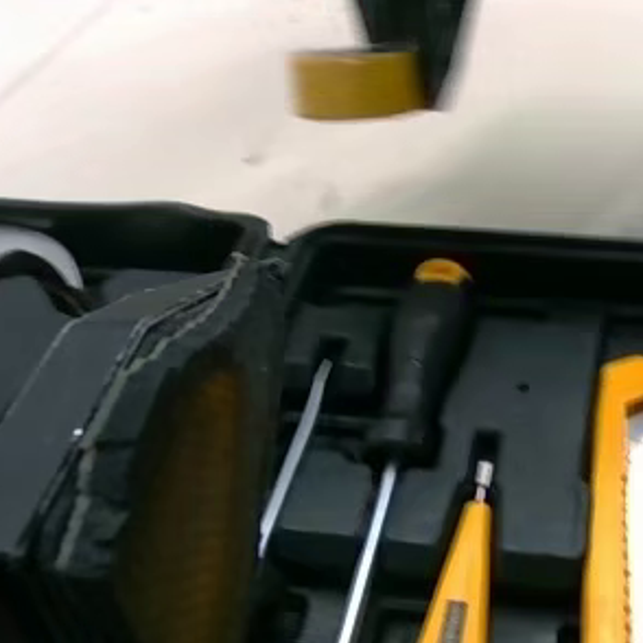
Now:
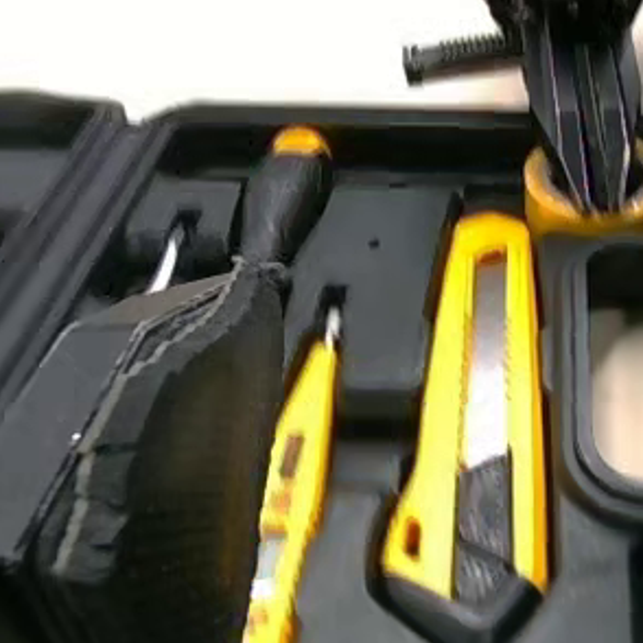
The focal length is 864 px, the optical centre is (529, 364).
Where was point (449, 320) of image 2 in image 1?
[605, 477]
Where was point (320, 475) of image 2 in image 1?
out of view
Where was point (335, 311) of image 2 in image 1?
[487, 463]
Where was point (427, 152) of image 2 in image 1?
[572, 286]
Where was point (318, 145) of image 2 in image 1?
[460, 273]
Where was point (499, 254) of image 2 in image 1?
out of view
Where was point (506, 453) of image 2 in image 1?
out of view
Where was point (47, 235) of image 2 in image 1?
hidden
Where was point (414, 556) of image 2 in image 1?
out of view
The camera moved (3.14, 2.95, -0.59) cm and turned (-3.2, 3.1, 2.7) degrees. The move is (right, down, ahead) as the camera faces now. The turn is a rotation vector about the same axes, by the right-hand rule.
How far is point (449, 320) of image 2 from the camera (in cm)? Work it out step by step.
Same point in image 1: (605, 477)
Lens distortion: small
Without the rotation = (605, 477) rotated by (3.2, -3.1, -2.7) degrees = (562, 425)
Parallax in x = 562 - 449 = 113 px
Pixels from centre = 562 - 529 = 33 px
Depth = (focal length * move right - pixels from centre * move ahead) / parallax = (864 * 3.14 - 33 * (-0.59)) / 113 = (2712.96 - (-19.47)) / 113 = 2732.43 / 113 = 24.2 cm
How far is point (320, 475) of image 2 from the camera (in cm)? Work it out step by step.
Same point in image 1: out of view, so can't triangulate
Depth by eye: about 20.7 cm
